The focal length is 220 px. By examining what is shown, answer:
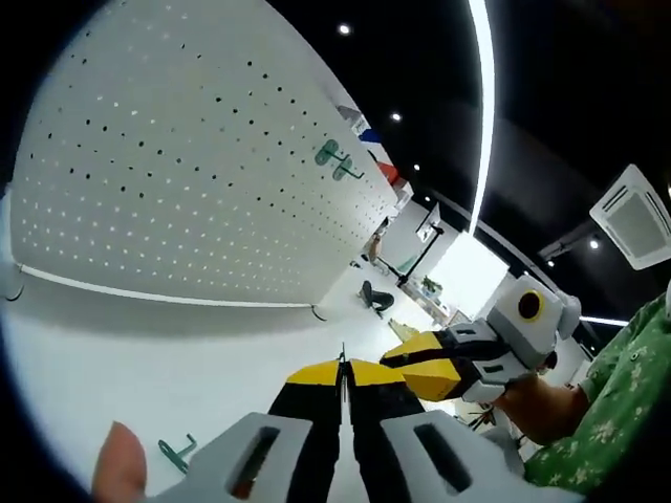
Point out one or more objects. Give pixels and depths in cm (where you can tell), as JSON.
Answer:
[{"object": "loose green hook", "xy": [174, 455]}, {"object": "white table", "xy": [127, 367]}, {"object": "white pegboard", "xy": [178, 178], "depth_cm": 18.7}]

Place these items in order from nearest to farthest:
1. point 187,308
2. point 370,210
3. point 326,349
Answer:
point 187,308
point 326,349
point 370,210

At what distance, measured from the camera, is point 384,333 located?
78.1cm

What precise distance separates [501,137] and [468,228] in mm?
3406

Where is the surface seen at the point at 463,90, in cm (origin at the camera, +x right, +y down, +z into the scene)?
(142.1, -192.5, 172.9)

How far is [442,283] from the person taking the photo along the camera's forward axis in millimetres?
5123

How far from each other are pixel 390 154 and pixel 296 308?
456.2cm

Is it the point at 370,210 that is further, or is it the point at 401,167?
the point at 401,167

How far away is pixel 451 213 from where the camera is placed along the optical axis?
524.3 cm

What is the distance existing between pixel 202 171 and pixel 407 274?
220.9cm

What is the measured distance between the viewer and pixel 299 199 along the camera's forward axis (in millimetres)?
338

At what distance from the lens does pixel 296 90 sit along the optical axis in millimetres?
211

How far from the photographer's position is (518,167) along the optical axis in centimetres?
217.1

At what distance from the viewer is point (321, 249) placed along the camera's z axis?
0.47 metres

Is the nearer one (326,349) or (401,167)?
(326,349)

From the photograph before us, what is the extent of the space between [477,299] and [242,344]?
579.6cm

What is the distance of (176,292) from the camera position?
27.0 centimetres

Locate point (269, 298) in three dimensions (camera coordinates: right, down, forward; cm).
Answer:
(-15.2, 8.8, 45.0)
